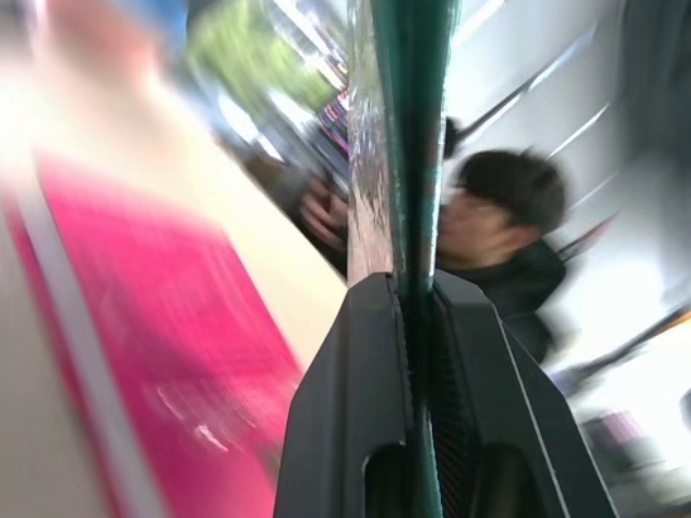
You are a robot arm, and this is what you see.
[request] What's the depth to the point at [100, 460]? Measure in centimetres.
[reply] 18.6 cm.
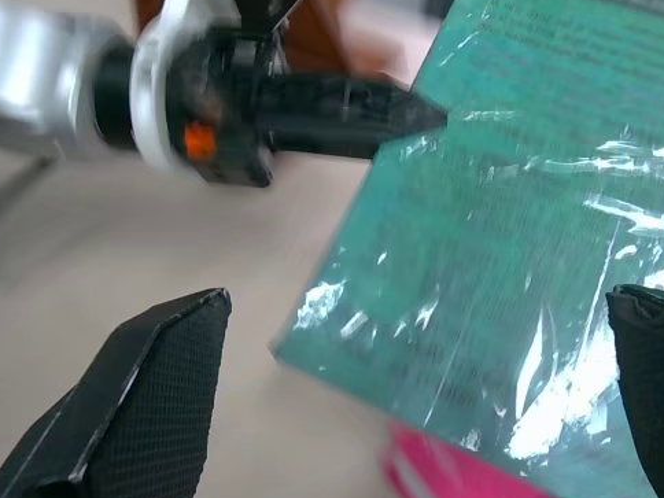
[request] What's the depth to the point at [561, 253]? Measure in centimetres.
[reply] 15.5 cm.
